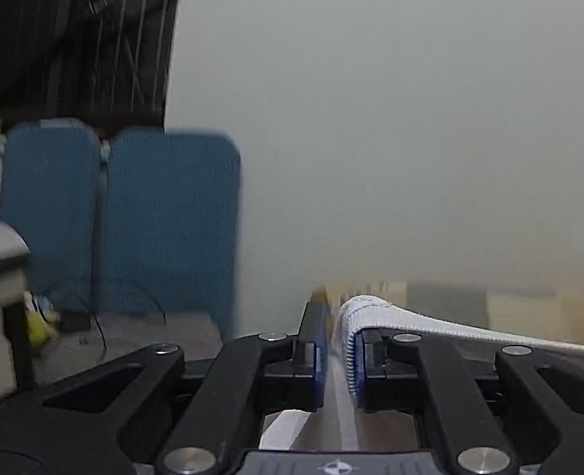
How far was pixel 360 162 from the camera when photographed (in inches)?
45.31

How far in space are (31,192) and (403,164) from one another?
37.98 inches

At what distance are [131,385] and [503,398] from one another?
0.069 m

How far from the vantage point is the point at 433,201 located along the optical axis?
1.117 meters

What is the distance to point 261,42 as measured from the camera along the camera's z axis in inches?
46.30

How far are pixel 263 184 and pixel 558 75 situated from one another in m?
0.761

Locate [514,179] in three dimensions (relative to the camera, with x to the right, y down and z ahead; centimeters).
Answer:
(50.8, -12.7, 106.6)

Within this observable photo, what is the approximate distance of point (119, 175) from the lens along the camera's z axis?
1244 mm

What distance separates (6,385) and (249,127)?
0.832 meters

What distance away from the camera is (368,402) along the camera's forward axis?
10.0 cm

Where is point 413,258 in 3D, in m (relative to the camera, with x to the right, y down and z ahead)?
(0.281, 0.050, 1.141)

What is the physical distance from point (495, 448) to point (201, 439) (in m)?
0.042

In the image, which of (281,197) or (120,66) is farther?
(120,66)

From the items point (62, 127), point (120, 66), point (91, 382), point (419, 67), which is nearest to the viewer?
point (91, 382)

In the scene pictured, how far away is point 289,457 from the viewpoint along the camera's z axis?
6.5 centimetres

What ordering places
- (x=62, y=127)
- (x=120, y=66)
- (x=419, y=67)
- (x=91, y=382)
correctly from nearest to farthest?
(x=91, y=382) → (x=419, y=67) → (x=62, y=127) → (x=120, y=66)

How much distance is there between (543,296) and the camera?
3.208 feet

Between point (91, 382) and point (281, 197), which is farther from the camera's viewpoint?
point (281, 197)

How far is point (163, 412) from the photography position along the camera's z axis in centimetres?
8.5

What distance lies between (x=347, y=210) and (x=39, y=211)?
801 millimetres

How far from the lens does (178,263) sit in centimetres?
122.9

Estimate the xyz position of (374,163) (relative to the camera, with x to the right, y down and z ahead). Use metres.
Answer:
(0.189, -0.170, 1.142)

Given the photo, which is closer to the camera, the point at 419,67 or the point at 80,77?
the point at 419,67
